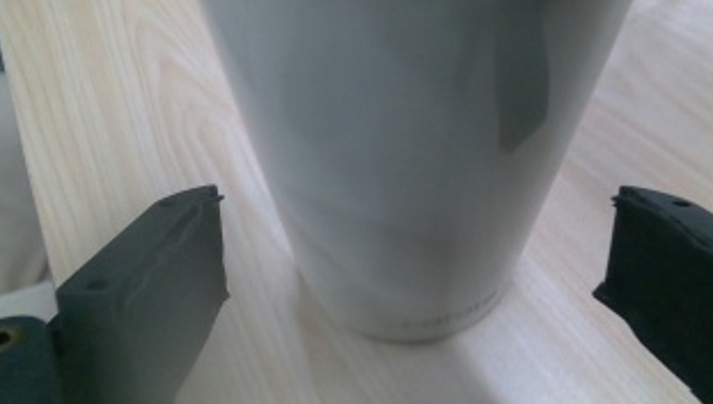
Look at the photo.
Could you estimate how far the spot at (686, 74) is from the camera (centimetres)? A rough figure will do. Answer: 22 cm
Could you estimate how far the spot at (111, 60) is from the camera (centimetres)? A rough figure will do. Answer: 26 cm
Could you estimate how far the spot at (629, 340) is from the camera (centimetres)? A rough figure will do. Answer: 16 cm
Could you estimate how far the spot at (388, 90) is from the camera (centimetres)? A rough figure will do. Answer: 8 cm
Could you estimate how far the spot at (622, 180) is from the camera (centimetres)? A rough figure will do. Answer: 19 cm
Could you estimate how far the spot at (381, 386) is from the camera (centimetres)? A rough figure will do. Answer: 16 cm
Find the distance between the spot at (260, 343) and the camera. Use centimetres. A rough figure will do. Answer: 17 cm
